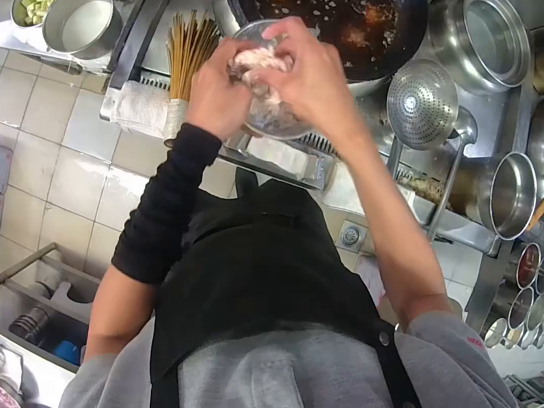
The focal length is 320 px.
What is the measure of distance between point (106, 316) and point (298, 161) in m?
0.497

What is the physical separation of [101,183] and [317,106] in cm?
138.6

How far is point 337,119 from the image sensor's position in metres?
0.308

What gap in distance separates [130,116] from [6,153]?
125.2 cm

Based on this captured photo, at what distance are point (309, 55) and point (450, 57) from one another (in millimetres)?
741

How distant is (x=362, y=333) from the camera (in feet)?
0.849

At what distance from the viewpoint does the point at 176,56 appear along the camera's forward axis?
23.33 inches

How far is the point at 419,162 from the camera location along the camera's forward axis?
84.7 centimetres

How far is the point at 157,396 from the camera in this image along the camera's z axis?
20.8 cm

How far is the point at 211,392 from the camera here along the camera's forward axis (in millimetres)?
202

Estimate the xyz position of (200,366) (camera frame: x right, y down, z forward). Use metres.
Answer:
(-0.057, 0.132, 0.226)

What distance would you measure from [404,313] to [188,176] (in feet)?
1.089

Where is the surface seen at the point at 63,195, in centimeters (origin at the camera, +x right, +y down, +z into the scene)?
(-107.3, -4.3, 136.4)

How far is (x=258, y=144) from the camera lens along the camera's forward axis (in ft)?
2.158

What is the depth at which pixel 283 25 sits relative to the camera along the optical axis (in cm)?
30.0

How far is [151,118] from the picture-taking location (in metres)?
0.621

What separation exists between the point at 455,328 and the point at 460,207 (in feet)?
2.198

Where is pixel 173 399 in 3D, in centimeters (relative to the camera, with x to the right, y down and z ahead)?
(-7.6, 15.3, 20.2)
